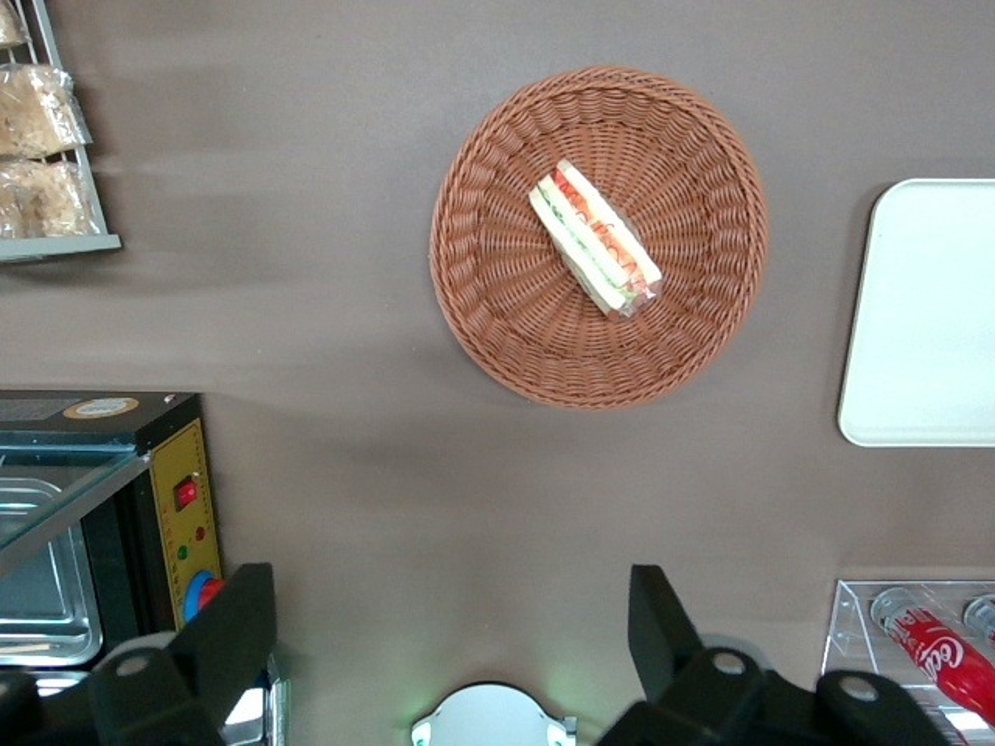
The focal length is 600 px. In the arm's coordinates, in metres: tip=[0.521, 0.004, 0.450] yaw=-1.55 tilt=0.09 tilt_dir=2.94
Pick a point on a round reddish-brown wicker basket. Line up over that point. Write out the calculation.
Round reddish-brown wicker basket: at (499, 311)
Where the gripper would land: (494, 325)
Offset right in the picture ≈ 0.004 m
Offset up in the picture ≈ 0.012 m
Picture right, in the arm's axes = (cos(yaw), sin(yaw)) = (cos(-1.55), sin(-1.55)) = (0.021, -1.000)
Picture up, in the arm's axes = (-sin(yaw), cos(yaw)) = (1.000, 0.021)
Move = offset right · picture right + offset up · picture up = 0.004 · (0.021, -1.000) + 0.012 · (1.000, 0.021) = (0.012, -0.004) m
New position = tip + move = (0.521, 0.004) + (0.012, -0.004) = (0.533, 0.000) m
Length of the move = √(0.012² + (-0.004)²) = 0.013 m
Lined up before the move (within 0.02 m)? 0.013 < 0.02, so yes
